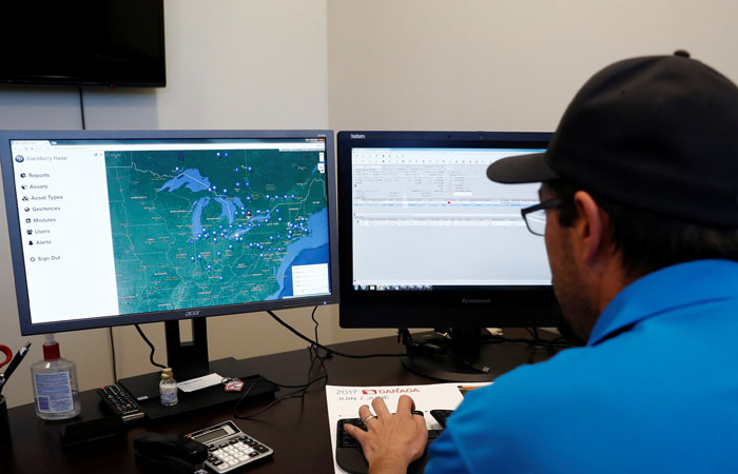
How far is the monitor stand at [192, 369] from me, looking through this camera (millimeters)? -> 1448 millimeters
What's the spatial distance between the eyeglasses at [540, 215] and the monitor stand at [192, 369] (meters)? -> 0.643 meters
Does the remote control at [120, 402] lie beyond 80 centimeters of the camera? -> yes
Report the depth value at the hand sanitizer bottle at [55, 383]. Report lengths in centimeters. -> 130.0 centimeters
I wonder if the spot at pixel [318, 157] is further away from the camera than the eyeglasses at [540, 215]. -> yes
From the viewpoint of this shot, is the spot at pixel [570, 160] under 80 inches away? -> yes
